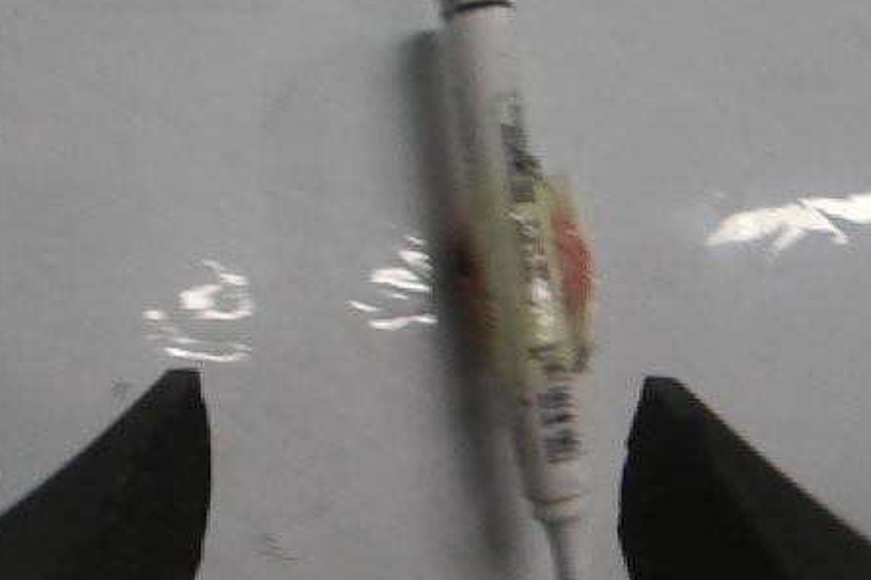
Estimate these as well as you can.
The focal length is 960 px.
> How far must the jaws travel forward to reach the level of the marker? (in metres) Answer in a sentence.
The forward offset of the marker from the gripper's fingertips along the approach axis is 0.081 m.
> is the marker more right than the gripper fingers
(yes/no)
Yes
